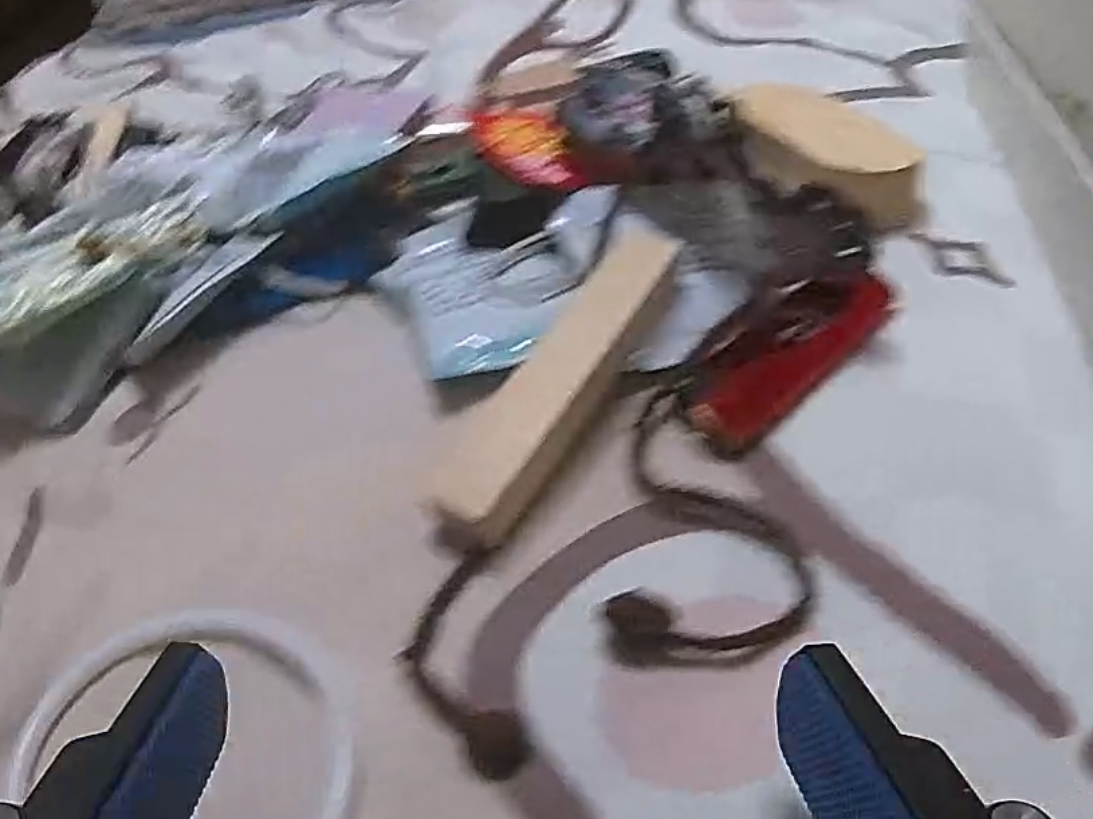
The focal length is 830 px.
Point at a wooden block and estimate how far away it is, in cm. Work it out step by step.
Pixel: (516, 434)
Edges: (525, 362), (595, 412)
Span in the image = √((595 - 525)² + (412 - 362)²) = 86 px
Actual span ≈ 2.0 cm
Depth = focal length × actual span / span in the image = 830 × 2.0 / 86 = 19.3 cm
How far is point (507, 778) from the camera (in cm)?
13.8
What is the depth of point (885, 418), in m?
0.188
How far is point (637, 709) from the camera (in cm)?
14.4
